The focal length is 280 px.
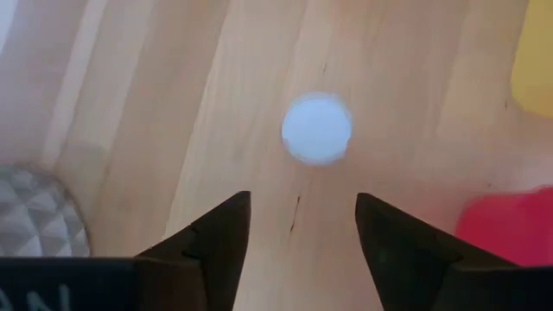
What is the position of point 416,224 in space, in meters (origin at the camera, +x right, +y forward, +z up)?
(0.037, 0.075, -0.018)

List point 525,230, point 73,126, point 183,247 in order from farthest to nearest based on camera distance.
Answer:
point 73,126, point 525,230, point 183,247

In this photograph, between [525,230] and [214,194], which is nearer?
[525,230]

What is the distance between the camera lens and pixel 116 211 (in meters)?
0.174

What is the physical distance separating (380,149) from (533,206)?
2.83 inches

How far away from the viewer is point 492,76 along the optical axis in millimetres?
161

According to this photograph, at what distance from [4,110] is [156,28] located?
11.5 cm

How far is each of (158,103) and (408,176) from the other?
0.158 meters

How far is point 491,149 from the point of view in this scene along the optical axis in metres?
0.159

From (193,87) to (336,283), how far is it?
14.6 centimetres

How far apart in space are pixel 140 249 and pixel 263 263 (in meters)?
0.077

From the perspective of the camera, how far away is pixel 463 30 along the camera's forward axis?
164 mm

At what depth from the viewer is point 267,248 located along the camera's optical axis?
166mm

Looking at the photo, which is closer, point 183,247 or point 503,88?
point 183,247

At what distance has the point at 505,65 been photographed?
16.1 cm

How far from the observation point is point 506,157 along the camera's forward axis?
15.8 centimetres

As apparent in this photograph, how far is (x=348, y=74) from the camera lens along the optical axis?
167 millimetres

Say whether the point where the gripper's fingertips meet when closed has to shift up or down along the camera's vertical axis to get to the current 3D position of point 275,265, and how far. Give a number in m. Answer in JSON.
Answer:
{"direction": "down", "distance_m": 0.044}

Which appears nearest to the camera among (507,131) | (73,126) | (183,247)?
(183,247)

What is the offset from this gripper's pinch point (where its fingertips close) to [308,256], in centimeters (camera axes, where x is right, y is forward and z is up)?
(0.7, 5.4, -3.8)

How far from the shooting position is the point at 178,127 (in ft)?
0.570

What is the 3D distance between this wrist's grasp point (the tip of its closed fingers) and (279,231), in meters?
0.062

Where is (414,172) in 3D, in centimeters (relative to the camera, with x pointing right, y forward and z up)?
(7.9, 16.2, -0.8)

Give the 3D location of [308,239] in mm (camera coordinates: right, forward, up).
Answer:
(18, 164, -48)

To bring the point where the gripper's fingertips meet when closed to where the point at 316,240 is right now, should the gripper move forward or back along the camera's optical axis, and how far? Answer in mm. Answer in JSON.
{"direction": "forward", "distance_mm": 54}

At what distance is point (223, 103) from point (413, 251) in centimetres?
13.7

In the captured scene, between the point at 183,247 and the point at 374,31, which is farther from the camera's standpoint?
the point at 374,31
